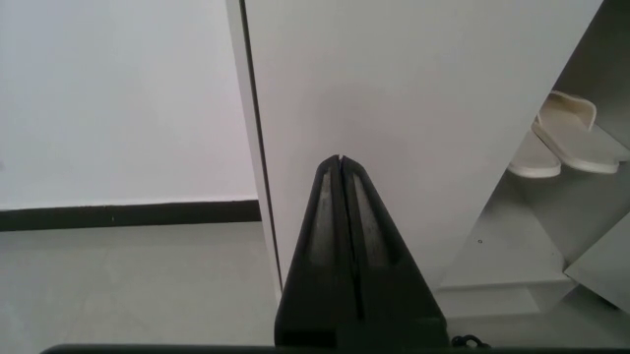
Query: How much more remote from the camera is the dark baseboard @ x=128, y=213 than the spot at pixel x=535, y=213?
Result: 10.6 cm
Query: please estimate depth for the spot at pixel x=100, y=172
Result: 61.5 cm
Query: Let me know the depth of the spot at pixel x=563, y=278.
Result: 49.3 cm
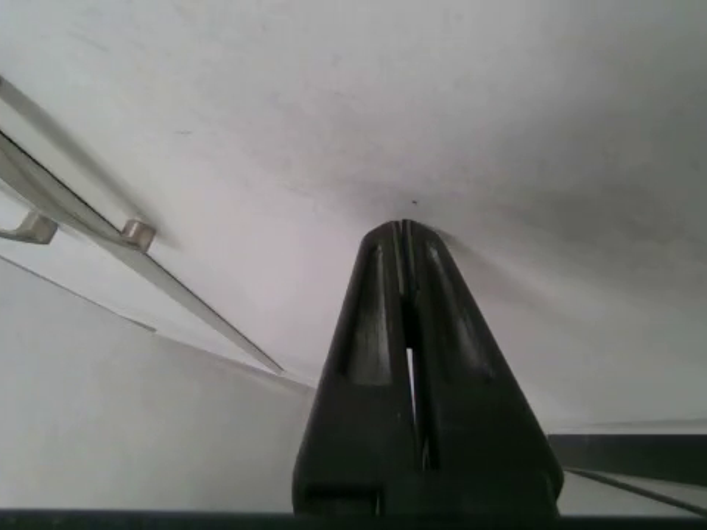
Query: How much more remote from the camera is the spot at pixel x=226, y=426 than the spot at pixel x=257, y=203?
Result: 63.6 cm
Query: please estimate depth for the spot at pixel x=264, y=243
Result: 24.9 cm
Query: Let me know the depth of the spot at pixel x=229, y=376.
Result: 87.5 cm
